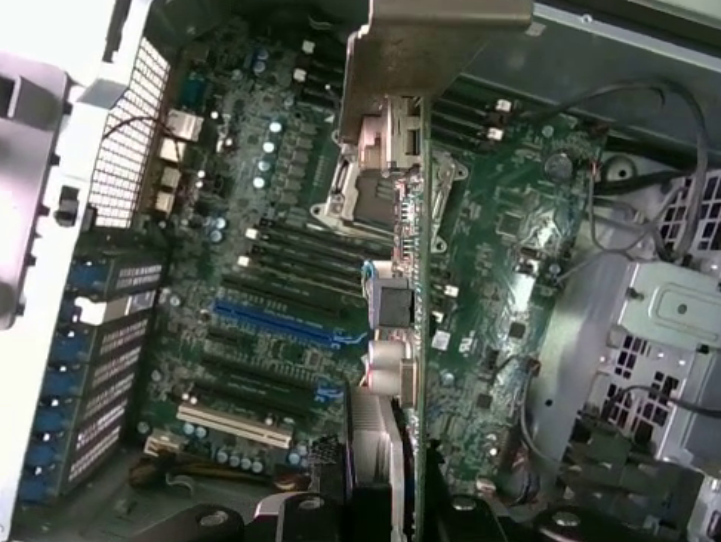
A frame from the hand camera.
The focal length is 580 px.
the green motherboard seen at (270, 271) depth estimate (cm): 42.6
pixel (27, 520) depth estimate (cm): 30.4
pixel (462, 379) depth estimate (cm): 43.9
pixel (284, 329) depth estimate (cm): 42.2
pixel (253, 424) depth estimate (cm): 42.5
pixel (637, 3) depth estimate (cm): 28.4
